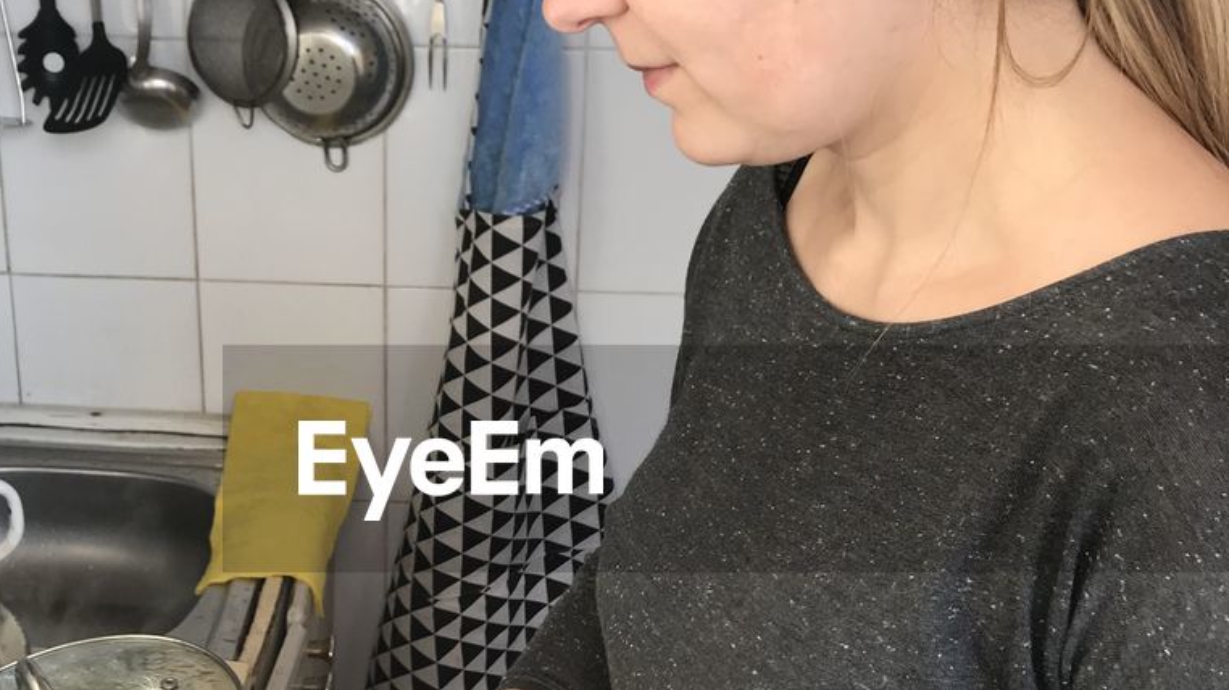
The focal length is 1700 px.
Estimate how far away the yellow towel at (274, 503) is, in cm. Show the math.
Edges: (299, 394), (266, 580)
Physical size ≈ 18.9 cm
Size in the image = √((299 − 266)² + (580 − 394)²) = 189 px
Depth = focal length × physical size / size in the image = 1700 × 18.9 / 189 = 170.0 cm
